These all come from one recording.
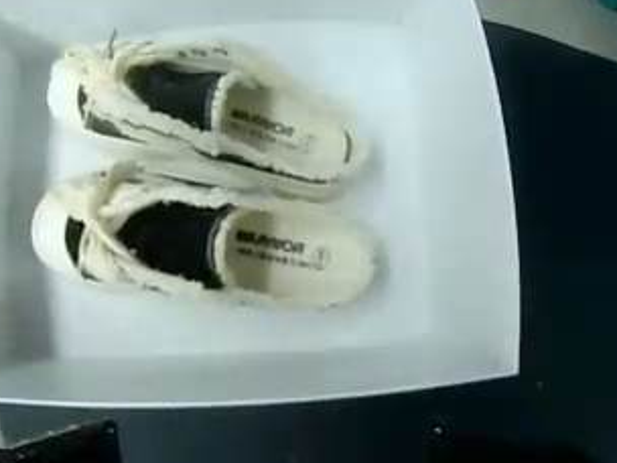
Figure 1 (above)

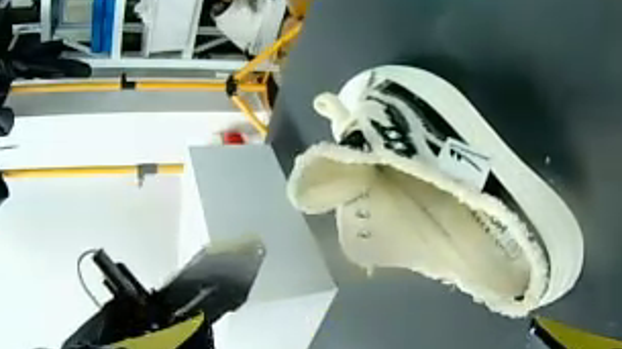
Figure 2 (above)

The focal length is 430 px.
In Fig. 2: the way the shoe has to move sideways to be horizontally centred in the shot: left.
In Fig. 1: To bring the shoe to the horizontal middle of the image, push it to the right.
